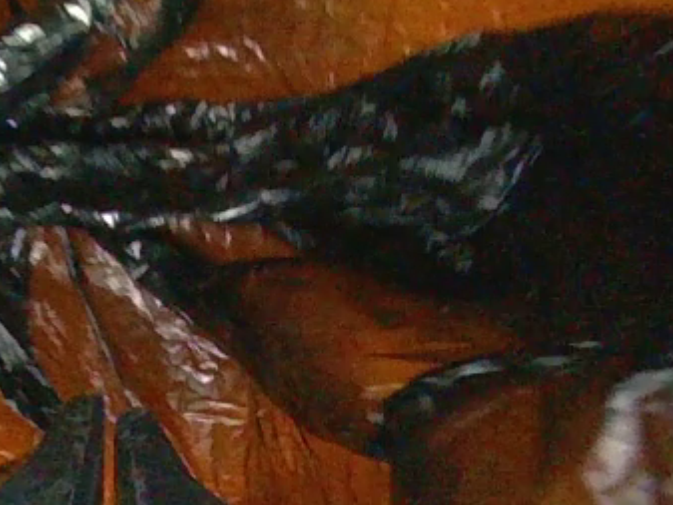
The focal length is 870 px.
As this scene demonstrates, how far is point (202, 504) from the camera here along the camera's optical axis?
0.310 ft

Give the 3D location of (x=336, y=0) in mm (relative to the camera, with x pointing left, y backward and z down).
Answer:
(1, -166, -46)

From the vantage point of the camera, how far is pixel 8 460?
0.661 ft

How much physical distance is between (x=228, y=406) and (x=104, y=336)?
0.118 feet

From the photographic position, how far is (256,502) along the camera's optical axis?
210mm

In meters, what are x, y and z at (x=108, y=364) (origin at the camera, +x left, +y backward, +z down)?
(0.058, -0.214, 0.028)

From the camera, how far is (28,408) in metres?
0.193

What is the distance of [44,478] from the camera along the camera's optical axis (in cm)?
9.8

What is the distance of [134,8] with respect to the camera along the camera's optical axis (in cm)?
16.0

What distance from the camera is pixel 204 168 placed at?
0.575 ft

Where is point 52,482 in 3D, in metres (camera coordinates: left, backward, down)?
(0.033, -0.097, 0.027)

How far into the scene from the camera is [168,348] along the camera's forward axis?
21.4 cm

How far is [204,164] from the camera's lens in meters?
0.176
